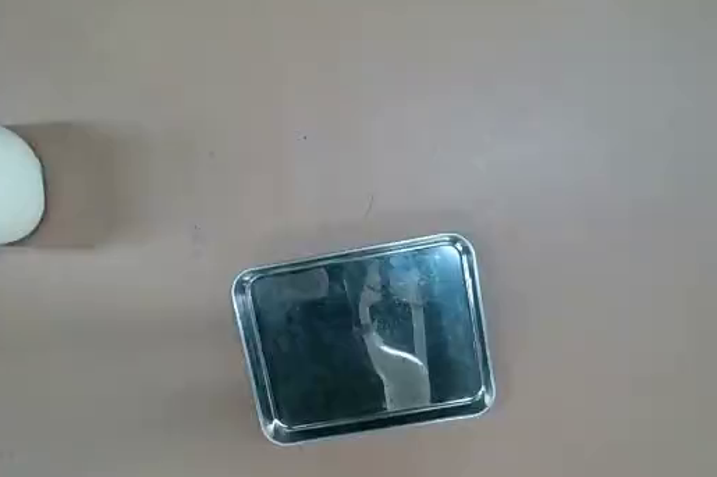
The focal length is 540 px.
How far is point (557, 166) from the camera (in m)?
0.569
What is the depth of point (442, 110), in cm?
56.6
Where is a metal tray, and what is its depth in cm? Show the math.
Location: (364, 338)
Opposite edges: (247, 360), (483, 320)
Span in pixels = sqrt((483 - 247)^2 + (360 - 320)^2) = 239 px
Physical span ≈ 26.6 cm
Depth = focal length * physical span / span in pixels = 540 * 26.6 / 239 = 60.1 cm
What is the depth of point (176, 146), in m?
0.583
